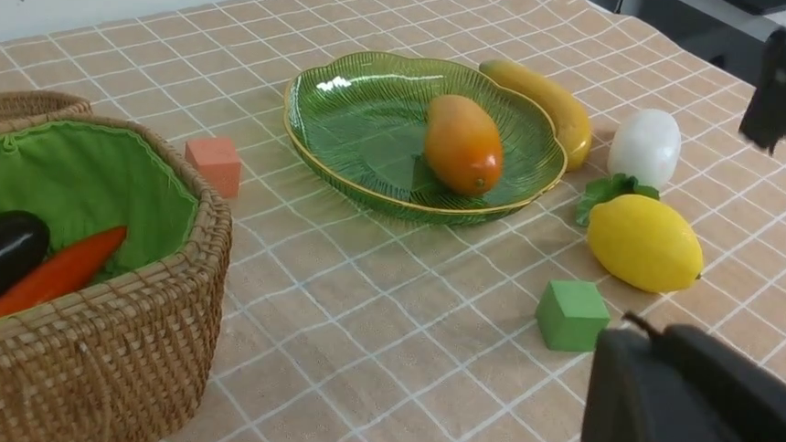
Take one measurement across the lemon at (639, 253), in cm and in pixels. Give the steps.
Real size ≈ 6.9 cm
Edge pixels: (626, 282), (664, 204)
Size in pixels = √((664 − 626)² + (282 − 204)²) = 87 px
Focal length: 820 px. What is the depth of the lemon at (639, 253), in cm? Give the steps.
Depth = focal length × real size ÷ size in pixels = 820 × 6.9 ÷ 87 = 65.0 cm
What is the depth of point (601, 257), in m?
0.68
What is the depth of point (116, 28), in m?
0.92
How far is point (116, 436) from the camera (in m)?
0.43
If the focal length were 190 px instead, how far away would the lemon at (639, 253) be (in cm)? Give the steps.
Depth = focal length × real size ÷ size in pixels = 190 × 6.9 ÷ 87 = 15.1 cm
